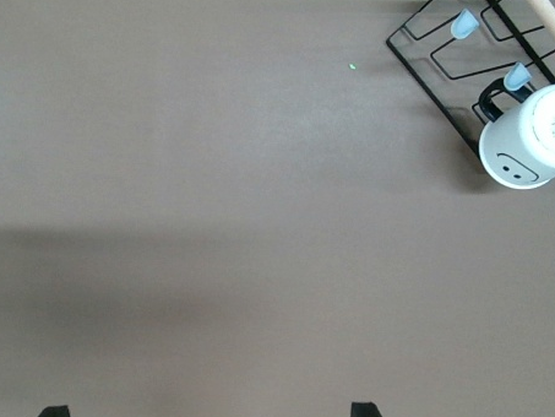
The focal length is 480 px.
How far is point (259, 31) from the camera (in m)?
0.599
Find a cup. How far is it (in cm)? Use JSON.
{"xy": [551, 134], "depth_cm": 45.9}
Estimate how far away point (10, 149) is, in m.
0.630
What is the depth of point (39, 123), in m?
0.624
